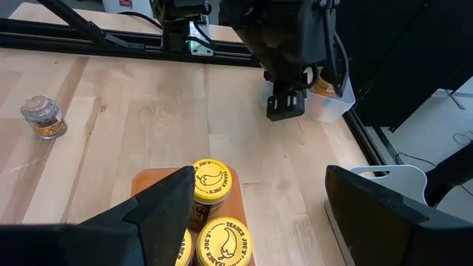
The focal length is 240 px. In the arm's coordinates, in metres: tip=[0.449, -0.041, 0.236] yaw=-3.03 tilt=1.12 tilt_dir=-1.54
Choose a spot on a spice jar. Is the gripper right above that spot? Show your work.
Spice jar: at (40, 110)
Going straight down, the gripper lands at: (228, 259)
Offset right in the image ≈ -0.261 m
Offset up in the image ≈ 0.186 m
Image right, in the arm's axes = (cos(yaw), sin(yaw)) = (cos(-3.03), sin(-3.03)) = (-0.994, -0.111)
Image up, in the arm's axes = (-sin(yaw), cos(yaw)) = (0.111, -0.994)
Move = offset right × image right + offset up × image up = -0.261 × (-0.994, -0.111) + 0.186 × (0.111, -0.994) = (0.280, -0.156) m
Target = tip + move = (0.449, -0.041) + (0.280, -0.156) = (0.729, -0.197) m
Length of the move = √(0.280² + (-0.156)²) = 0.321 m
Lined up (within 0.02 m)? 0.321 ≥ 0.02, so no
